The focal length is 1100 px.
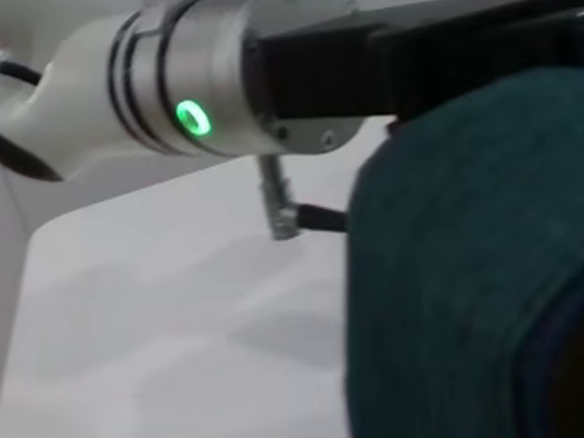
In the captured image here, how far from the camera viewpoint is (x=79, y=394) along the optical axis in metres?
0.534

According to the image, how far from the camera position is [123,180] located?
57.10 inches

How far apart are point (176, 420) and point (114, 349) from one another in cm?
8.4

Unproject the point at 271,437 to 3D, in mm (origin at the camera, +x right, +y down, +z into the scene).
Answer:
(-9, 89, 466)

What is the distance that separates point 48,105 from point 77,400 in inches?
5.73

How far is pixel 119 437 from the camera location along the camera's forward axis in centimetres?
49.3

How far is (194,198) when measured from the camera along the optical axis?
728 mm

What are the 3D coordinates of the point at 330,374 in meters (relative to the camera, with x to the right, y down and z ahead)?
(0.017, 0.068, 0.498)

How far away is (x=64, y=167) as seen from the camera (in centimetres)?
49.3

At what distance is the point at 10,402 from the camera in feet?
1.782

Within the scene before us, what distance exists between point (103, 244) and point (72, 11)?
0.736ft

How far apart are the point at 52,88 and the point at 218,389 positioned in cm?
15.4

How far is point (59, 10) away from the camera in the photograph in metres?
0.499

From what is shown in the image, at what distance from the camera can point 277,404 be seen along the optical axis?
0.486m

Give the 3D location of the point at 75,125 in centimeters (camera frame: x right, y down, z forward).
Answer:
(-9.2, -4.0, 46.8)

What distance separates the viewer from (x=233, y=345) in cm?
54.1

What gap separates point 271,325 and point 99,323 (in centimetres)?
10.4
